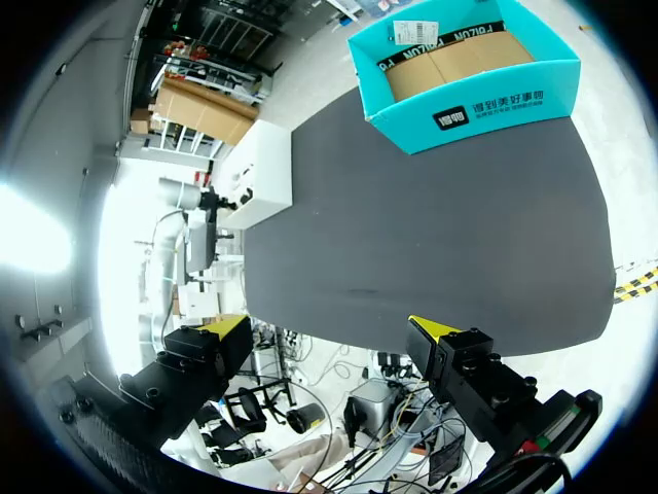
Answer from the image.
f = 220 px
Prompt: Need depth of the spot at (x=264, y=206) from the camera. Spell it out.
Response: Sixty-six centimetres

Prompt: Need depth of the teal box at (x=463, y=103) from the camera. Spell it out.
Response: Twenty-three centimetres

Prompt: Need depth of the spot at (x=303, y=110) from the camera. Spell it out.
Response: Two hundred eight centimetres

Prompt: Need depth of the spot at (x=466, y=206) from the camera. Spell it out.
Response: Thirty-three centimetres

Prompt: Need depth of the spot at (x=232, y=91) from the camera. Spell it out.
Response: Two hundred fifty-seven centimetres

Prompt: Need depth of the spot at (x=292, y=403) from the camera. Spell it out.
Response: One hundred eighty-three centimetres

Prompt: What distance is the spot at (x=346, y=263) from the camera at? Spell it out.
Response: Fifty-two centimetres

